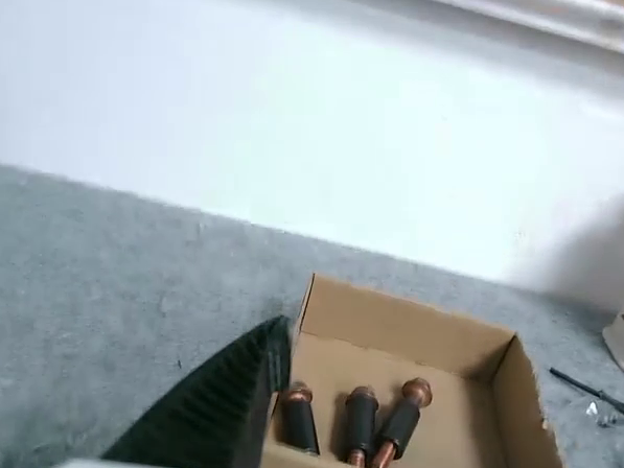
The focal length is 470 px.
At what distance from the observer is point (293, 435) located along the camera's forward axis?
254 millimetres

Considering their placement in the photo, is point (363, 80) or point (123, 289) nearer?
point (123, 289)

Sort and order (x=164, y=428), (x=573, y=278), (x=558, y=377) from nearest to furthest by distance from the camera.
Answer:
(x=164, y=428) → (x=558, y=377) → (x=573, y=278)

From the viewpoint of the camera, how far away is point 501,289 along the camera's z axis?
48.3 cm

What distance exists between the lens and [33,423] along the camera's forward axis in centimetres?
24.2

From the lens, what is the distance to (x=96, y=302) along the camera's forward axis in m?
0.34

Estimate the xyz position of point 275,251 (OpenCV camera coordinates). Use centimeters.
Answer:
(-3.5, 1.7, 45.2)

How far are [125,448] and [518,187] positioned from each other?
0.44 metres

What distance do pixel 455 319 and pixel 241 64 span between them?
0.28 m

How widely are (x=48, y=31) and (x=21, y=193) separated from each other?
0.481ft

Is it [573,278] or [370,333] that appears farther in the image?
[573,278]

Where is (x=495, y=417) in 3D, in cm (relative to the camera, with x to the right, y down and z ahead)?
(12.5, 12.5, 31.5)

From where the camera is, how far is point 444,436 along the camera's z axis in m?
0.29

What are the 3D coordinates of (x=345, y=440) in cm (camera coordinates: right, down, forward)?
(1.9, 11.8, 26.7)

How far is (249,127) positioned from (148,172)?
0.11 meters

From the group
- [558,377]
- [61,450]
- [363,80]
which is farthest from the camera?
[363,80]

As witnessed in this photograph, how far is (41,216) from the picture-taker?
16.51 inches

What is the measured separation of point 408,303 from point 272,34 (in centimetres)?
25.6

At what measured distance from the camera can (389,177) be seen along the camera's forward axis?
0.45 m

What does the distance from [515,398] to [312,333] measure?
0.473ft

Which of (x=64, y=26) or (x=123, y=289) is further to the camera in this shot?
(x=64, y=26)

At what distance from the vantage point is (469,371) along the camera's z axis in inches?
13.35

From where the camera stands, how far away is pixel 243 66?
0.42 m
